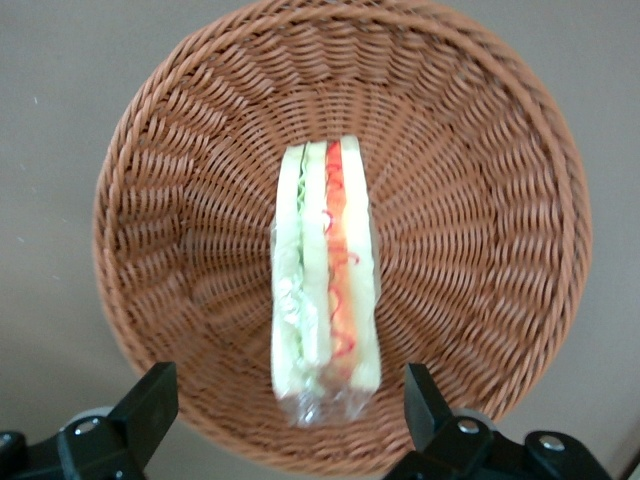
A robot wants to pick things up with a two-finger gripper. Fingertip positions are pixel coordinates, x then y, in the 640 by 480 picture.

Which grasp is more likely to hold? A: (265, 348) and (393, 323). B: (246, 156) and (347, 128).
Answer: A

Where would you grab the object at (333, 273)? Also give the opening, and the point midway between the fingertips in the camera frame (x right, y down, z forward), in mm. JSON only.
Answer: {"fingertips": [[262, 324], [390, 312]], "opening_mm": 63, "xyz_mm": [1, 35, 188]}

